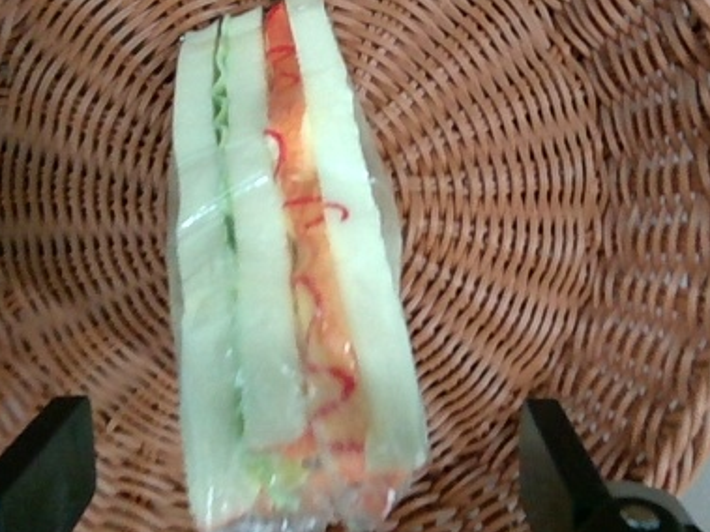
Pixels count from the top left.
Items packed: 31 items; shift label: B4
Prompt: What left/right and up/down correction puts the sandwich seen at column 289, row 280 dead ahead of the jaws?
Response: 0.005m left, 0.029m up

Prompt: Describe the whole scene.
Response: A long sandwich with pale bread and green and orange-red fillings sits inside a brown wicker basket. It is in clear wrapping. Two dark gripper fingers reach in from the lower left and lower right.

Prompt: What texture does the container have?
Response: It has a woven texture.

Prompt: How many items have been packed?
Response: 31 items have been packed.

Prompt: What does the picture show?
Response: A clear-wrapped sandwich lies in a brown wicker basket, with dark gripper fingers at the lower edges.

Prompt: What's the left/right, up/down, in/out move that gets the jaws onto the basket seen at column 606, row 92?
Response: 0.095m right, 0.066m up, 0.098m forward

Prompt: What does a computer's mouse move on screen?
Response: The cursor

